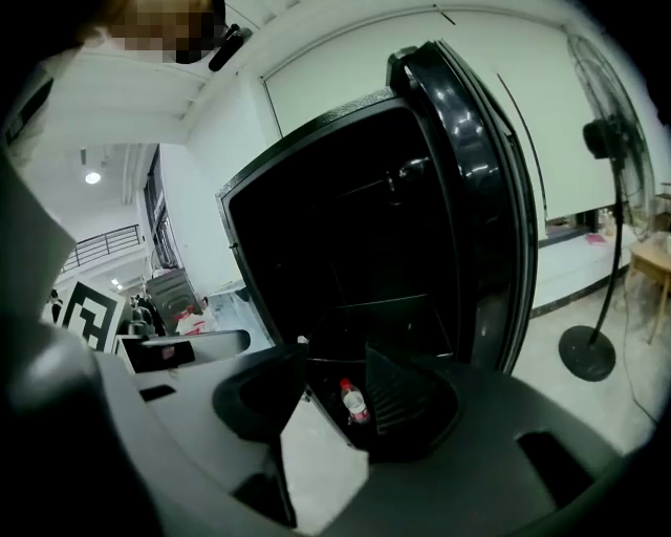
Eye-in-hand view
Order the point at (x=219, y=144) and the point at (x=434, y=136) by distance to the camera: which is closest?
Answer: The point at (x=434, y=136)
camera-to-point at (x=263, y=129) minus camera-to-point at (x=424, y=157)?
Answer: About 28.8 inches
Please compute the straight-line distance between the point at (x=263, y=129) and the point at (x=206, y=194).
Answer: About 35.9 inches
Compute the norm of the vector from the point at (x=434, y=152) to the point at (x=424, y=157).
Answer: About 1.0 inches
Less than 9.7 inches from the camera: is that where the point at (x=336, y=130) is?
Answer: Yes
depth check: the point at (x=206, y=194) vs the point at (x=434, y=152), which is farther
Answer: The point at (x=206, y=194)
